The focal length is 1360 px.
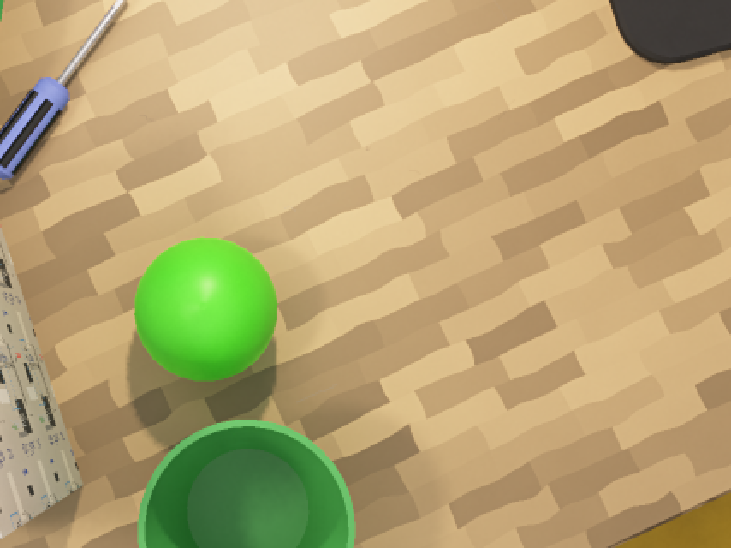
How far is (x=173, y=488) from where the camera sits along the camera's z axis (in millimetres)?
616

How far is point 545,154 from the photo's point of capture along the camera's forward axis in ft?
2.241

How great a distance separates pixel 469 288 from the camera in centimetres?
67.5

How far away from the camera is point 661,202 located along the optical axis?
68.6cm

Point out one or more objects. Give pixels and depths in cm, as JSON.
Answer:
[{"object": "screwdriver", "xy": [38, 110], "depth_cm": 64.6}, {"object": "ball", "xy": [206, 309], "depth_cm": 59.8}]

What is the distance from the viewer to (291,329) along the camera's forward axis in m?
0.667

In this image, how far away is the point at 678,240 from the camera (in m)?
0.685
